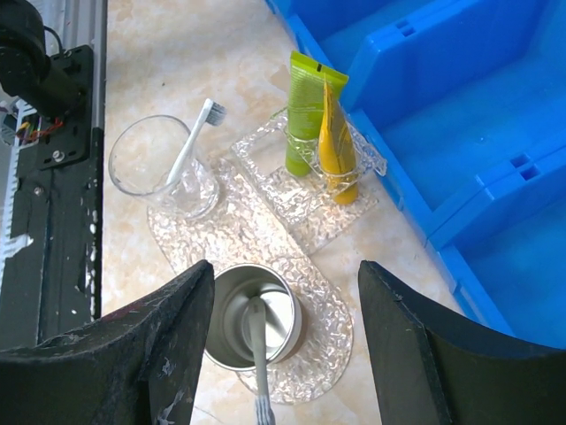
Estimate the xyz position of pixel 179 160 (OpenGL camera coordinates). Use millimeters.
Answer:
(-91, 46, -343)

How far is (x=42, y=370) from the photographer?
0.156ft

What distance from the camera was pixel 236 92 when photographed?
0.477 meters

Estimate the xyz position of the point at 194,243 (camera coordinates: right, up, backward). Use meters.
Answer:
(-0.094, -0.033, -0.410)

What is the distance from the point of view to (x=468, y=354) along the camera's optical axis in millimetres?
59

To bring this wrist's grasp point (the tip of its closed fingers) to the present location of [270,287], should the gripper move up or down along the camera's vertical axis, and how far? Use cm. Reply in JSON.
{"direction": "down", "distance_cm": 4.4}

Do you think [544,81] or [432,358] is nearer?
[432,358]

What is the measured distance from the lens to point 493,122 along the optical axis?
0.378 m

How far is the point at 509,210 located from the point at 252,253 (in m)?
0.234

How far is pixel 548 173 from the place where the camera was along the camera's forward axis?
24.3 centimetres

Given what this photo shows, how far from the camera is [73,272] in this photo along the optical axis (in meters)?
0.433

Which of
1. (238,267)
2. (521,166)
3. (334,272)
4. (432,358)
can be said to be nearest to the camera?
(432,358)

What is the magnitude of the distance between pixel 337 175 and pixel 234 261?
5.76 inches

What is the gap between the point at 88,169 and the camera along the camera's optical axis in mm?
485

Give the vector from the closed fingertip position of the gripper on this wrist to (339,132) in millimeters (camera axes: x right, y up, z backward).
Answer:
(40, 81, -134)

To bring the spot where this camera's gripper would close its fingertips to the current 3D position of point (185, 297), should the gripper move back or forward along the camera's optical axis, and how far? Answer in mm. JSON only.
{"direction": "back", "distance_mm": 40}

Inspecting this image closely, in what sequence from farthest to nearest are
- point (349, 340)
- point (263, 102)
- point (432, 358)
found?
point (263, 102), point (349, 340), point (432, 358)

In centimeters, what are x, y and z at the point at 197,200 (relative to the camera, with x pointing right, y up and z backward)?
(-8.5, 1.2, -38.8)

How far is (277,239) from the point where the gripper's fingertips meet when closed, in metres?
0.241

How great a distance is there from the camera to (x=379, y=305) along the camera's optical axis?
0.113 metres

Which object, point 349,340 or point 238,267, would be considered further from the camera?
point 349,340

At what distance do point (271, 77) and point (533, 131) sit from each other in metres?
0.295

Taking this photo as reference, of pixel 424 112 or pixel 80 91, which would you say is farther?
pixel 80 91

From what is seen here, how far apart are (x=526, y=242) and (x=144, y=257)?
1.243 ft

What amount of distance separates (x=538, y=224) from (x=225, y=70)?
396 millimetres

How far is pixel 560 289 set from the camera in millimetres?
310

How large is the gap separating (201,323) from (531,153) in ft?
0.786
